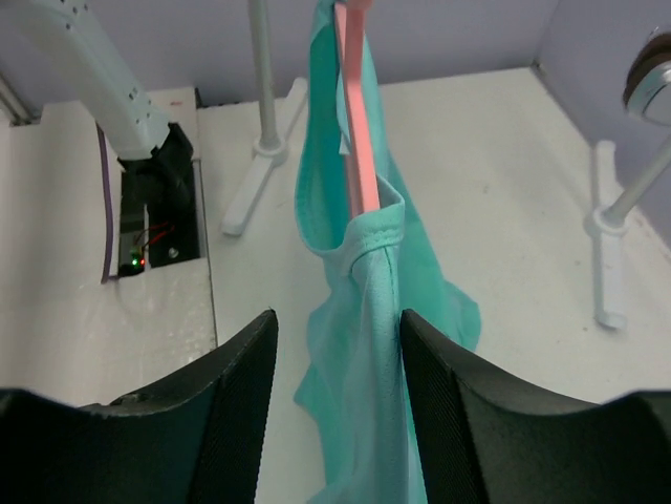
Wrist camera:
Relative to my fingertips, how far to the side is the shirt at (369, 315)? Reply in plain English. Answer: I need to move sideways to line up with the shirt at (369, 315), and the move is 0.011 metres right.
